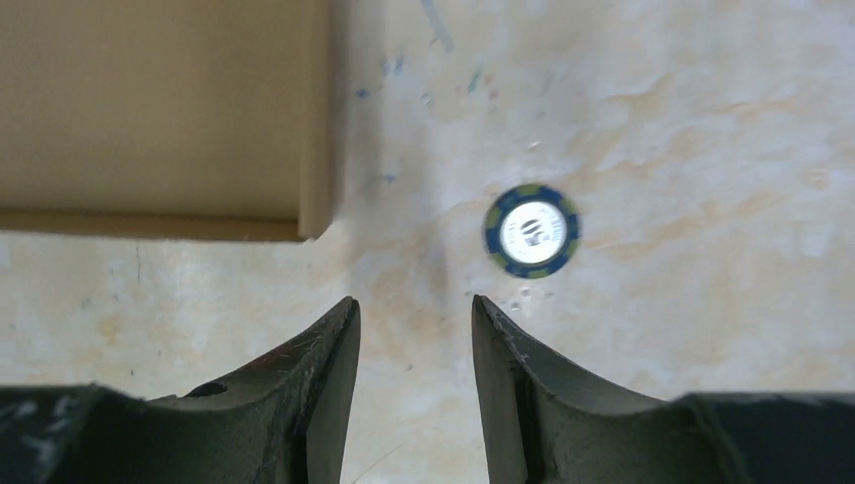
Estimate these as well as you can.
Quick one: is the blue poker chip at <532, 229> under 3.3 inches wide?
yes
Give me the depth of the box at <164, 93>.
6.6 inches
Distance of the blue poker chip at <532, 229> from the lens?
7.2 inches
Not the pixel distance, the real one: how far is the box at <164, 93> from the blue poker chip at <532, 229>?
6.1 inches
